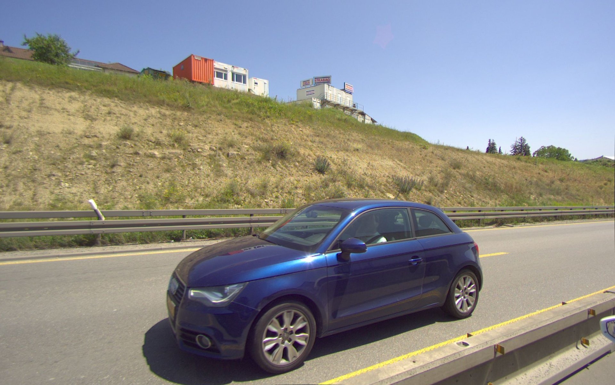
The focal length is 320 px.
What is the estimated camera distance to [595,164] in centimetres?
5059

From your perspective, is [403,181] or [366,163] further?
[366,163]

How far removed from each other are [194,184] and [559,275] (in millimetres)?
12721

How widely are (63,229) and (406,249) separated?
306 inches

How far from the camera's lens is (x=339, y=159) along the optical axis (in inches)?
829

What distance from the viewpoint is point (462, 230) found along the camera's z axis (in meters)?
4.02

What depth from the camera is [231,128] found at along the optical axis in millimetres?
19553

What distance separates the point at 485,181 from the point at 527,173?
10.1m

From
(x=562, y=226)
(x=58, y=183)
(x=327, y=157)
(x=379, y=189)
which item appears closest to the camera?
(x=58, y=183)

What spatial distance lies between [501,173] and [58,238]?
33.7 metres

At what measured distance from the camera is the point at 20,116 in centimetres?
1405

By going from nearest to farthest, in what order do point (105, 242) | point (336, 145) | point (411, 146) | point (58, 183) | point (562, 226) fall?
point (105, 242)
point (58, 183)
point (562, 226)
point (336, 145)
point (411, 146)

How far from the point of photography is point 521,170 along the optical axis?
111 feet

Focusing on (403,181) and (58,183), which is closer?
(58,183)

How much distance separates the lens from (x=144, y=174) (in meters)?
13.4

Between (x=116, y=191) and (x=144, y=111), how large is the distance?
7580 millimetres

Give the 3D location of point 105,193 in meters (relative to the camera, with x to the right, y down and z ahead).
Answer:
(-7.70, -0.05, 11.88)

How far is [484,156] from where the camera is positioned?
110 feet

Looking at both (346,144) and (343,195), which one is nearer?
(343,195)

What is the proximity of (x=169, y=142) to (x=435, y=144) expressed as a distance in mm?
25240

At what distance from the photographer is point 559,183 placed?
112ft

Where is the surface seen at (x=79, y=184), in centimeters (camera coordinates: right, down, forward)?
(-855, -38, 1173)

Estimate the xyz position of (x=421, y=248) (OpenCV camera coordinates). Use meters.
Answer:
(1.24, 0.58, 3.51)
